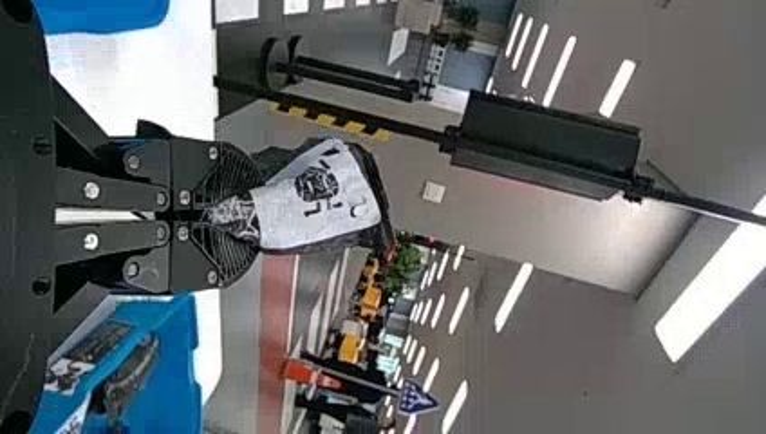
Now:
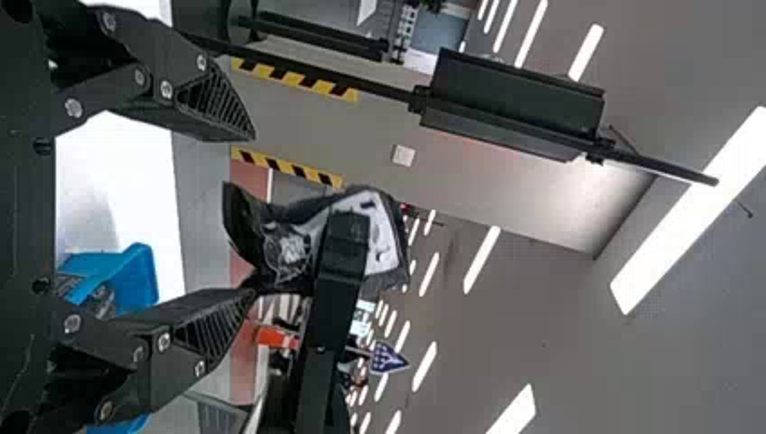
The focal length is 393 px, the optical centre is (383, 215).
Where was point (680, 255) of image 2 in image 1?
[733, 300]
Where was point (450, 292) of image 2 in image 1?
[482, 330]
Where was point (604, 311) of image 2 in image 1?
[650, 359]
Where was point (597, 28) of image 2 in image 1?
[628, 64]
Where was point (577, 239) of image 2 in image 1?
[616, 279]
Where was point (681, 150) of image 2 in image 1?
[730, 190]
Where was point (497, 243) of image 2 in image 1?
[530, 280]
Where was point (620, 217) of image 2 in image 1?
[662, 257]
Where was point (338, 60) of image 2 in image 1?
[369, 100]
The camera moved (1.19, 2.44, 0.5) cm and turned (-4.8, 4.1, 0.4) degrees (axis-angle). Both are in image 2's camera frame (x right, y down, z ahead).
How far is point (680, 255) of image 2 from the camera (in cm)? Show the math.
In image 1: (733, 300)
Lens distortion: small
Corrected for the turn = (733, 300) rotated by (4.8, -4.1, -0.4) degrees = (682, 260)
Disparity in y = 260 - 255 = 5 px, too small to triangulate
Depth: about 200.7 cm
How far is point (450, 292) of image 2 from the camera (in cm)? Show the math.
In image 1: (482, 330)
Lens distortion: small
Corrected for the turn = (482, 330) rotated by (4.8, -4.1, -0.4) degrees = (452, 293)
Disparity in x = 452 - 450 = 2 px, too small to triangulate
Depth: about 569.4 cm
